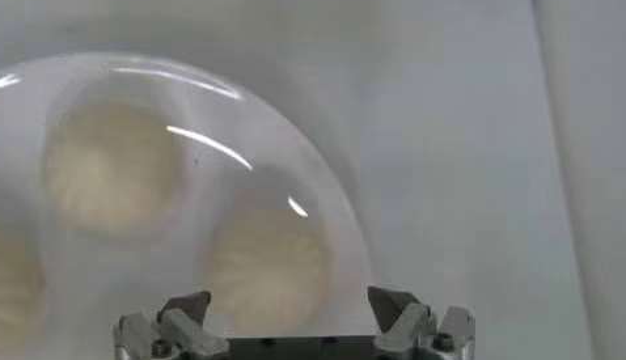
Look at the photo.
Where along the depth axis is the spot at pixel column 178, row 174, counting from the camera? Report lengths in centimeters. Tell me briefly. Maybe 28 cm.
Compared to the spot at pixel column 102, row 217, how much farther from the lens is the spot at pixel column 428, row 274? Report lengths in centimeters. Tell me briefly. 7 cm farther.
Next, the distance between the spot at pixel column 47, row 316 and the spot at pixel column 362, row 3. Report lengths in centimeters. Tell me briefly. About 33 cm.
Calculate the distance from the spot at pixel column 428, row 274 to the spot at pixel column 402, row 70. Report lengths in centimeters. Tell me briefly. Roughly 17 cm.
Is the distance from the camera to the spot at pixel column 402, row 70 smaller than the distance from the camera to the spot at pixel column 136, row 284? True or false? false
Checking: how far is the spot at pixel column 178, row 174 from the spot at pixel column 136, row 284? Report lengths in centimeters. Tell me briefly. approx 8 cm
